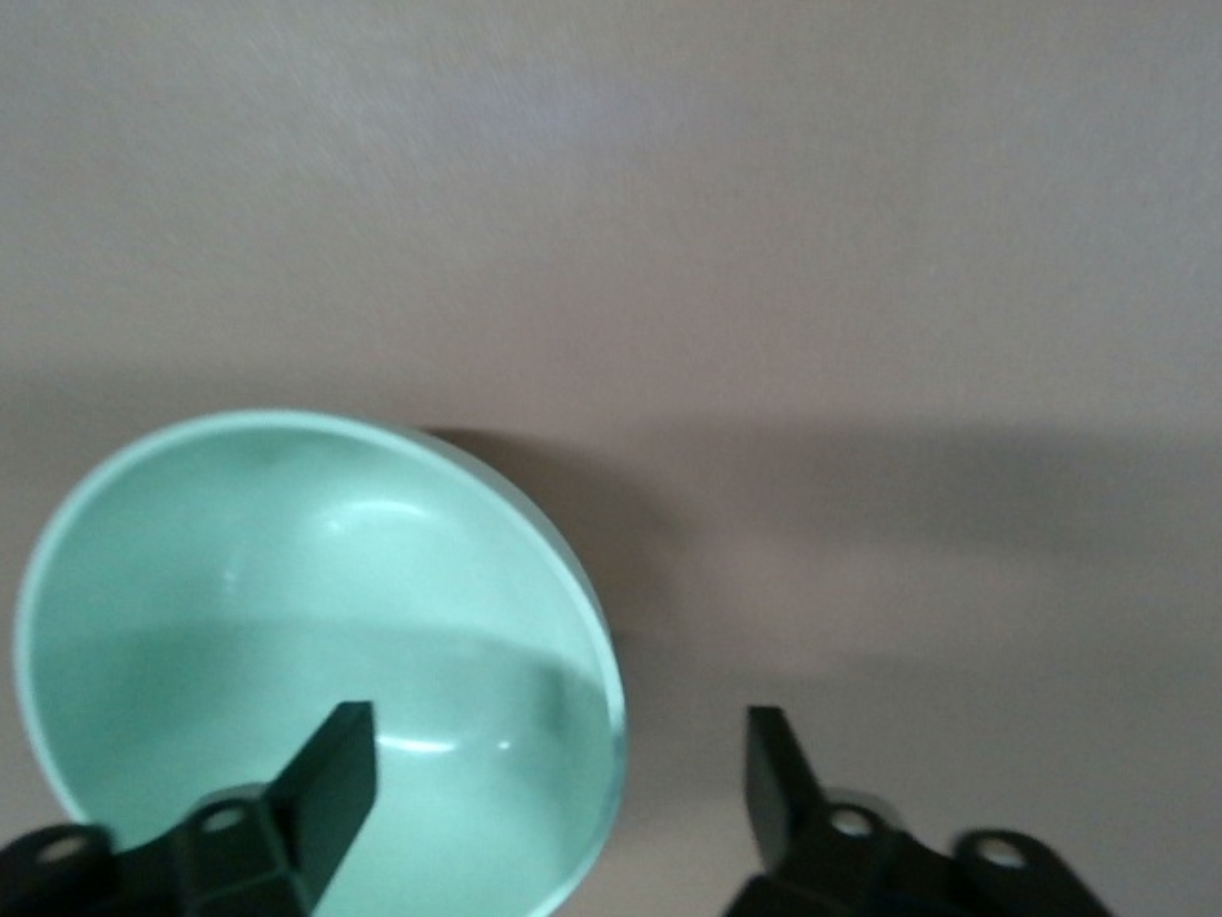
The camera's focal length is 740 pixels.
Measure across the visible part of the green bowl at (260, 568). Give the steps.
Actual size ≈ 13.4 cm
Edges: (16, 663), (613, 663)
Size in the image = 613 - 16 = 597 px
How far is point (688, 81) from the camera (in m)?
0.174
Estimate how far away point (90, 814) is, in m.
0.176
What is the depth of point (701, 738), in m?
0.214
